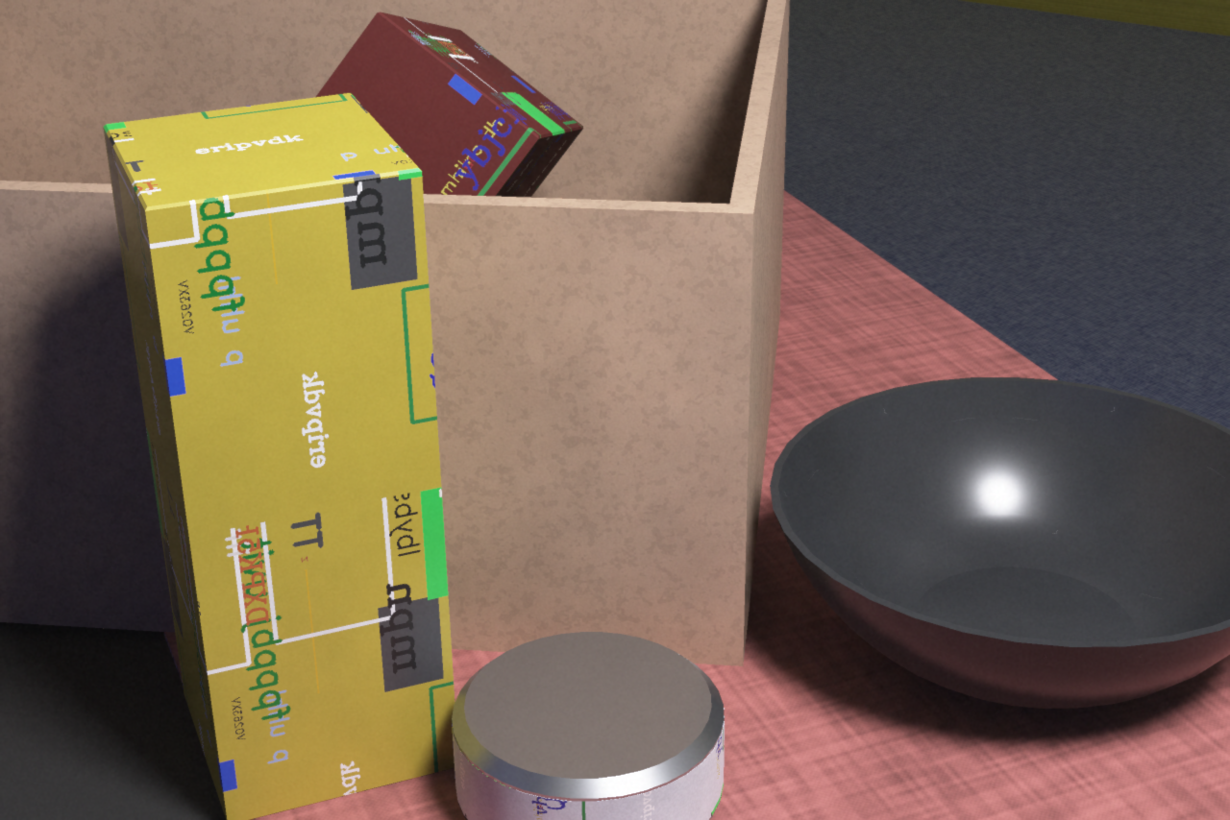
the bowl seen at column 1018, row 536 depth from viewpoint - 72.1 cm.
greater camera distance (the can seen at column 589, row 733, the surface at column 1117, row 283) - The surface at column 1117, row 283.
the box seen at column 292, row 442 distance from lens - 54.0 cm.
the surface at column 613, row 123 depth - 88.4 cm.
